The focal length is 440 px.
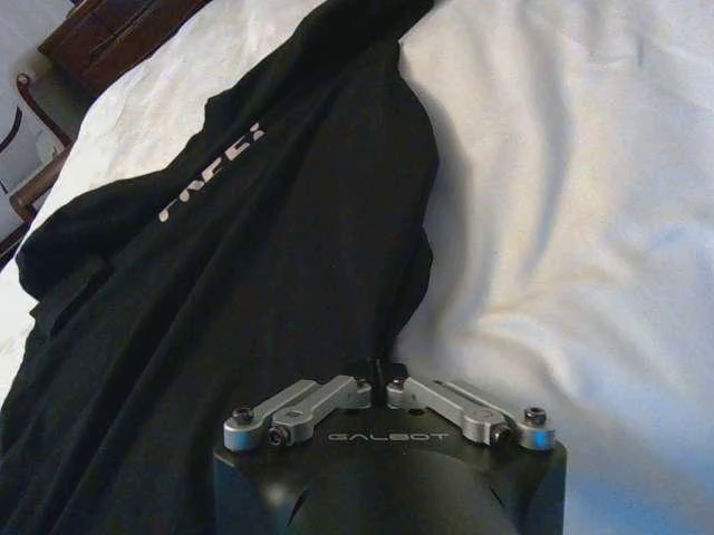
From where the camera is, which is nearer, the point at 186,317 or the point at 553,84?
the point at 553,84

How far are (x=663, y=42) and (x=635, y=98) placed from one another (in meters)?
0.042

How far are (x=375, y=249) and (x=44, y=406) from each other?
1.204 ft

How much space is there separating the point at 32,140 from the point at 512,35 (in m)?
3.848

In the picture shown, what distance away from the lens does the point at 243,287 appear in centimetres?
35.0

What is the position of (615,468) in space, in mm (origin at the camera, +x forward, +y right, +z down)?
(158, 95, 72)

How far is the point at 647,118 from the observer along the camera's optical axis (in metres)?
0.234

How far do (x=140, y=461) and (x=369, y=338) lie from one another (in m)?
0.188

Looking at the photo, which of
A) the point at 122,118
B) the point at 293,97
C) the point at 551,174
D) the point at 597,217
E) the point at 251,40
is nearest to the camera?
the point at 597,217

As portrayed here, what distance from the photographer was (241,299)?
0.343 metres

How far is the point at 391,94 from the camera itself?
14.64 inches

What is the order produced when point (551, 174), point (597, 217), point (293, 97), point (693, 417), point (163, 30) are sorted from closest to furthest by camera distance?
point (693, 417)
point (597, 217)
point (551, 174)
point (293, 97)
point (163, 30)

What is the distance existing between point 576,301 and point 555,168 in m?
0.090

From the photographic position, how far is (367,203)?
31.4cm

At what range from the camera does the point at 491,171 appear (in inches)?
10.77

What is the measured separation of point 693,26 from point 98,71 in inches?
127.55

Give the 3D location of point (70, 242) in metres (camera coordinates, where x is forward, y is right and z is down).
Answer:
(0.537, -0.348, -0.036)

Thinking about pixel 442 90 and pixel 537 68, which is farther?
pixel 442 90

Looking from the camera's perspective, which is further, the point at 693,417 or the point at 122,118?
the point at 122,118

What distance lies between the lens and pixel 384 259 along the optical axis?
0.894 ft

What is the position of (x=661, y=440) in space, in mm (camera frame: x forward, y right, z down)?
(161, 114, 63)

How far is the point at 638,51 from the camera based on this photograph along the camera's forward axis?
0.260 metres

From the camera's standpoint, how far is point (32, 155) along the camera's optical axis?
3.228 m
